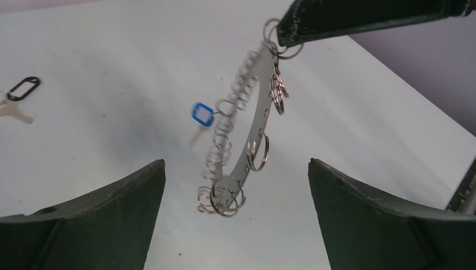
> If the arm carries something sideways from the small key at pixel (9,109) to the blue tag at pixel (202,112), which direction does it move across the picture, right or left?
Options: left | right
right
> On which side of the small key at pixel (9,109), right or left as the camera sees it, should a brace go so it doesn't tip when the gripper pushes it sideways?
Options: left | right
left
